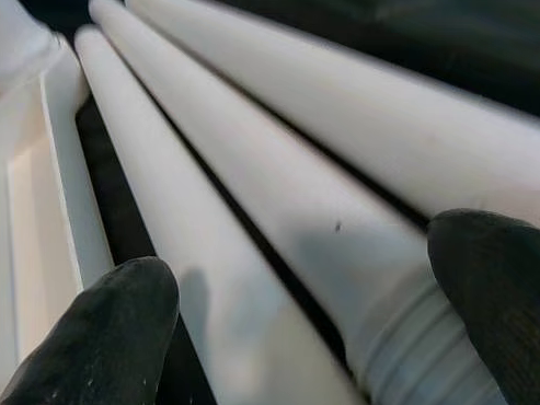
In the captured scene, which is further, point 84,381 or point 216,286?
point 216,286

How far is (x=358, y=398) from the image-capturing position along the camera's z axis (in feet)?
0.346

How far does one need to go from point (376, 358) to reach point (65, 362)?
0.222ft

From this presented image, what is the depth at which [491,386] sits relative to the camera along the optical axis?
86 mm

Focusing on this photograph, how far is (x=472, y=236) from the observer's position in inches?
3.37

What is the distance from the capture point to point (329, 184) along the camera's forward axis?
14.7cm

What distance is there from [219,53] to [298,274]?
6.84 inches

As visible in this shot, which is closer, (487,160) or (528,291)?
(528,291)

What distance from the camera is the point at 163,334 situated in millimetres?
88

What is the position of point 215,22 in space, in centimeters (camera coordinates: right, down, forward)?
(-3.5, -11.5, 28.4)

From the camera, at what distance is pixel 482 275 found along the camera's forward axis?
0.080 metres

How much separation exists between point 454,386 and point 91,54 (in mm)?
307

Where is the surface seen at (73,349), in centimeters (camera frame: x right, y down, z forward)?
(-2.9, 2.2, 6.5)

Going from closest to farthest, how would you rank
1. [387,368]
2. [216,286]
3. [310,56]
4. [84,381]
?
[84,381], [387,368], [216,286], [310,56]

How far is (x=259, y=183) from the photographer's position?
16.5 centimetres

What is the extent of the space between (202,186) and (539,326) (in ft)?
0.455

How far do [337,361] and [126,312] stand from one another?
0.060 meters

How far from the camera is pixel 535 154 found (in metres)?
0.114

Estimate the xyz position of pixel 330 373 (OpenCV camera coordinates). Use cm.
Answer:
(1.5, 4.3, 11.1)

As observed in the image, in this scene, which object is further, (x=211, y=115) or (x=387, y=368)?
(x=211, y=115)

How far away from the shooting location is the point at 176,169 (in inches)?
7.69

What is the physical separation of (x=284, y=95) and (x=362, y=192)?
83mm

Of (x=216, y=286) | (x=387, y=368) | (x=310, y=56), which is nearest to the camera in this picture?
(x=387, y=368)
